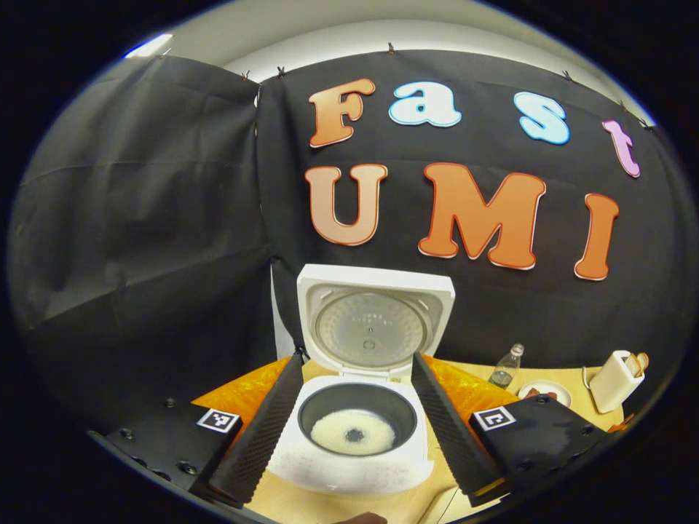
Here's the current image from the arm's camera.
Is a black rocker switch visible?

no

Is the surface at 290,287 less than 700 mm from the camera?

no

At which pixel can you see a cooker, and how far away, in mm?

359,415, 415 mm

which one is more distant the surface at 285,199 or the surface at 365,301

surface at 285,199

